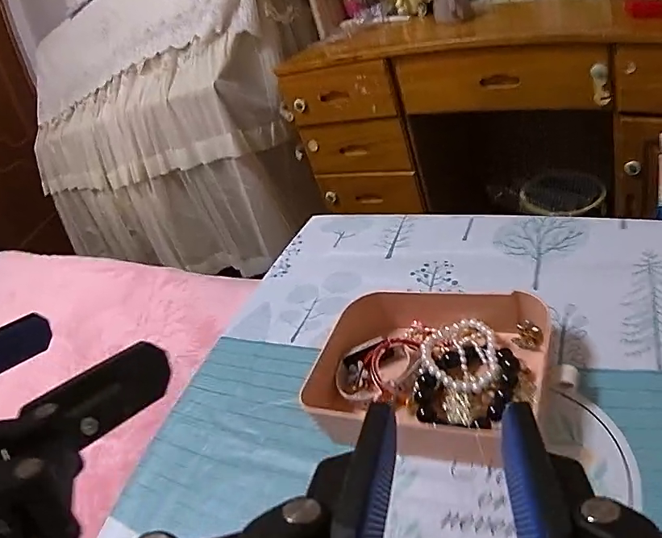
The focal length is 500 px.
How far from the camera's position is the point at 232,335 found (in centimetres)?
53.3

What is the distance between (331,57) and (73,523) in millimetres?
1214

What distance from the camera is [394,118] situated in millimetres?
1161

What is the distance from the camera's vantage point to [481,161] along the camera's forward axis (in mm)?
1431

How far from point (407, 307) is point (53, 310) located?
988 millimetres

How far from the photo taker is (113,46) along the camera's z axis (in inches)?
61.69

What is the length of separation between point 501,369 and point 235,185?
121.8cm

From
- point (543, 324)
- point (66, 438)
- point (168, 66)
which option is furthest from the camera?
point (168, 66)

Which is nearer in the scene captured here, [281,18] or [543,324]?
[543,324]

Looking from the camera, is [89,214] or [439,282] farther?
[89,214]

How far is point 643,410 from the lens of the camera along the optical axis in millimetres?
288

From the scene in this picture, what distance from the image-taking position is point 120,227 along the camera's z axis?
1915 mm

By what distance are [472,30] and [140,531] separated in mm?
1102

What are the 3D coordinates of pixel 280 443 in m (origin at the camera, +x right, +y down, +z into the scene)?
(-0.047, 0.143, 0.395)

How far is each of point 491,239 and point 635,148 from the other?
64.7cm

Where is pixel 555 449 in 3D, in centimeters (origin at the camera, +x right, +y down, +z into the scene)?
(15.1, 12.6, 29.8)

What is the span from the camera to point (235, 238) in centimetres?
163.8

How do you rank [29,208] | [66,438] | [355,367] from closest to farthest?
[66,438]
[355,367]
[29,208]

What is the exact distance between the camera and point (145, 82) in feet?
4.804

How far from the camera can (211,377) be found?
19.36 inches

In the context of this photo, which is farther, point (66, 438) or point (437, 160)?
point (437, 160)

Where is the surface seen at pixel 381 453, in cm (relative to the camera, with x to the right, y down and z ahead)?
(1.0, 3.9, 9.9)

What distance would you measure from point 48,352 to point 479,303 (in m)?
0.925
